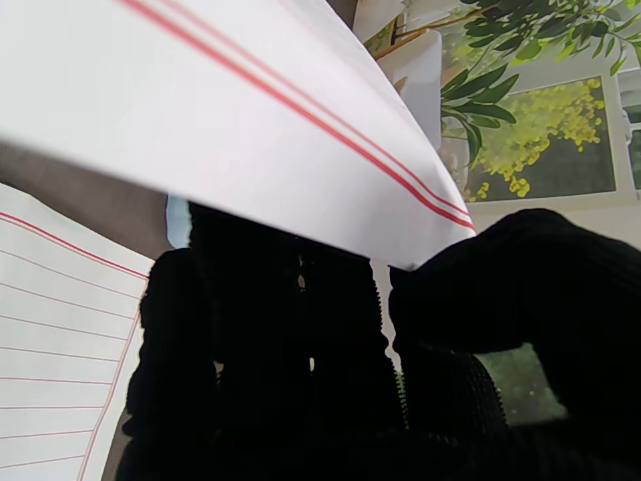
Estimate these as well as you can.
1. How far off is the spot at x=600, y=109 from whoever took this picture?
roughly 17.7 in
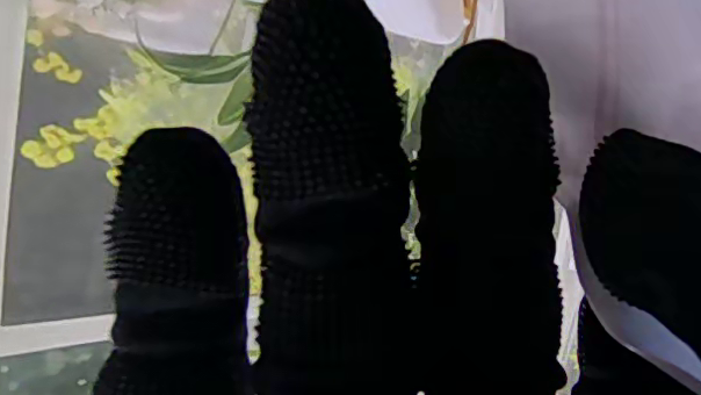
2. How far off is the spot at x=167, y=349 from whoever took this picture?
roughly 4.1 in
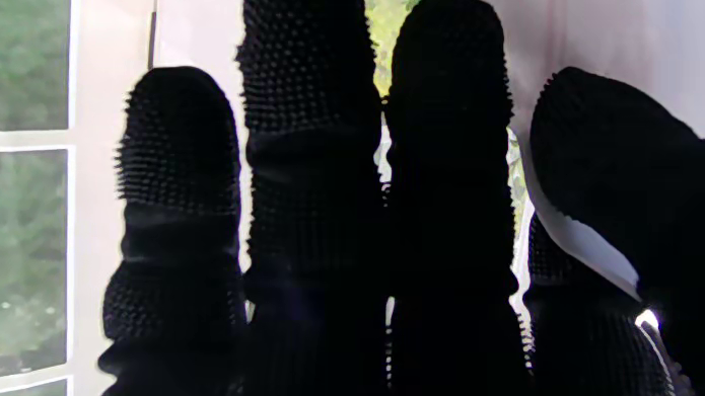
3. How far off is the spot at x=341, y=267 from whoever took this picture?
roughly 3.5 in
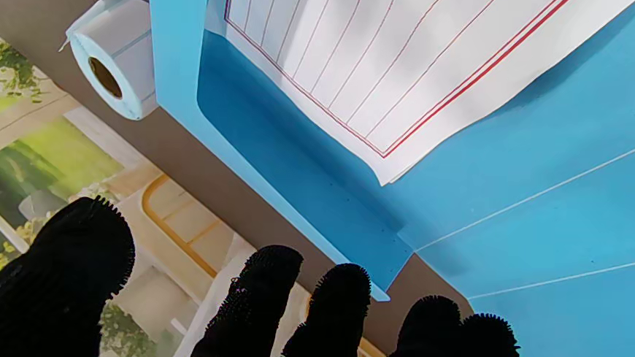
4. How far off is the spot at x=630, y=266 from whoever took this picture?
roughly 8.9 in
